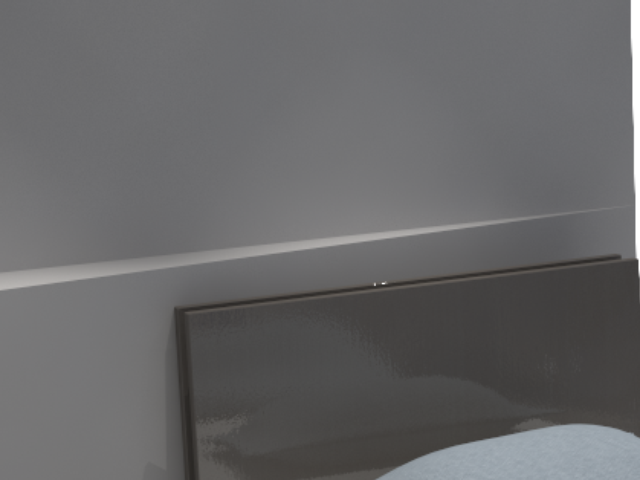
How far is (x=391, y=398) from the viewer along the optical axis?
2.78m

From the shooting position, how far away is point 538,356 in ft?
9.59

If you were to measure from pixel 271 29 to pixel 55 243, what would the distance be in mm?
633

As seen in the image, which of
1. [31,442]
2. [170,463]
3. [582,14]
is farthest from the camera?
[582,14]

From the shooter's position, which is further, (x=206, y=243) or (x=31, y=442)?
(x=206, y=243)

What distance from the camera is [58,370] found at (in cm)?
255

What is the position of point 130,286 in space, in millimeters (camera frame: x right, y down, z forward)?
(-364, 90, 2602)

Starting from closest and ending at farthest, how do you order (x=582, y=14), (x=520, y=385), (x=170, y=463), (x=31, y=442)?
1. (x=31, y=442)
2. (x=170, y=463)
3. (x=520, y=385)
4. (x=582, y=14)

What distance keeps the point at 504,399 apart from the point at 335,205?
20.9 inches

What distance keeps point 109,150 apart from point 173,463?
632 mm

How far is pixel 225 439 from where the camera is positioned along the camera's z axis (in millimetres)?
2638

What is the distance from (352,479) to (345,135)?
715mm

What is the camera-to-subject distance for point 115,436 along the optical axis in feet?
8.61

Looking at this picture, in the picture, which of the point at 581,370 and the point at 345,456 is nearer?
the point at 345,456

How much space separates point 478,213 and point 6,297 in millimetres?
1125

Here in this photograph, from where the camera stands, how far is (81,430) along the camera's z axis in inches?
102

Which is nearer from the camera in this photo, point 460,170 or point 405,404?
point 405,404

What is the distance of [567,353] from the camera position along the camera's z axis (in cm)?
295

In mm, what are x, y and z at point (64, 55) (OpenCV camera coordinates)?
(-504, -363, 2633)

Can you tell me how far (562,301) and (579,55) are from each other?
23.3 inches

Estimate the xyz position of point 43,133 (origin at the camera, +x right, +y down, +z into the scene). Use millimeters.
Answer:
(-546, -208, 2637)

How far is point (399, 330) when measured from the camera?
2779 millimetres

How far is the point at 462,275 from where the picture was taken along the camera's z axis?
290 centimetres
